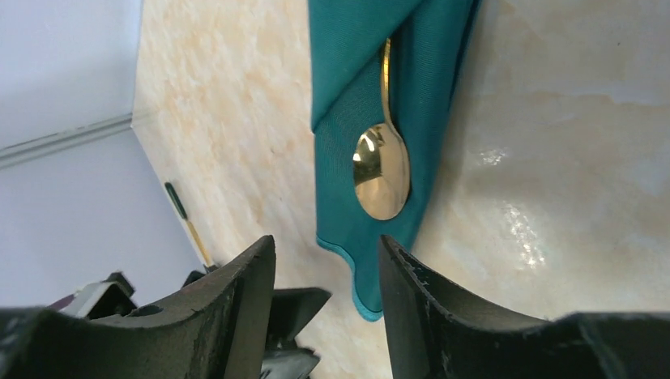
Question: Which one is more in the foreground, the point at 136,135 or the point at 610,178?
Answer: The point at 610,178

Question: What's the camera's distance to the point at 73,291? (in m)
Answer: 0.764m

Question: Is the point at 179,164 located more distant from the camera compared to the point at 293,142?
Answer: Yep

